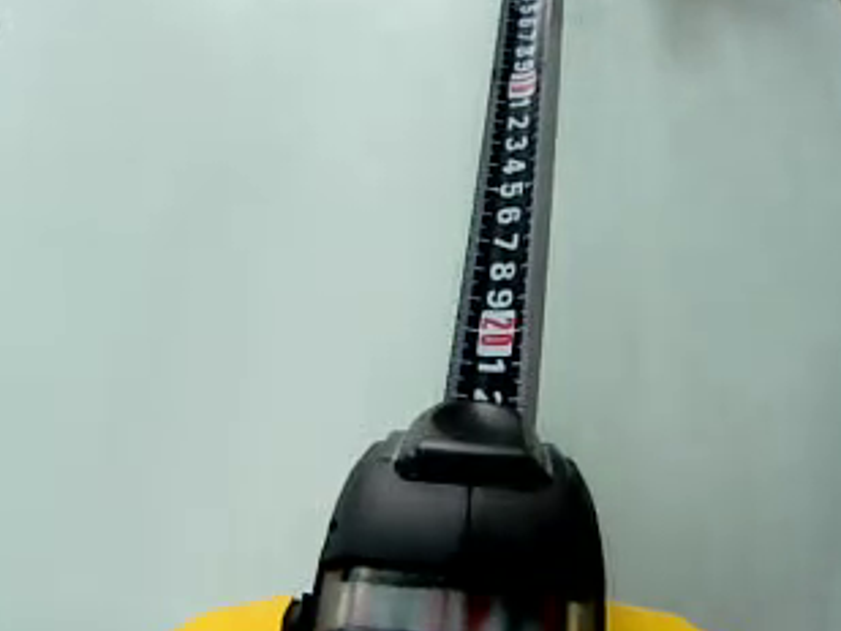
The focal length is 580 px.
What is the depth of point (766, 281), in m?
0.177
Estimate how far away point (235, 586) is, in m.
0.141
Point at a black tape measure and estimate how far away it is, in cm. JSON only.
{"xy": [499, 322], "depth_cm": 16.4}
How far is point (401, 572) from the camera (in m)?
0.069
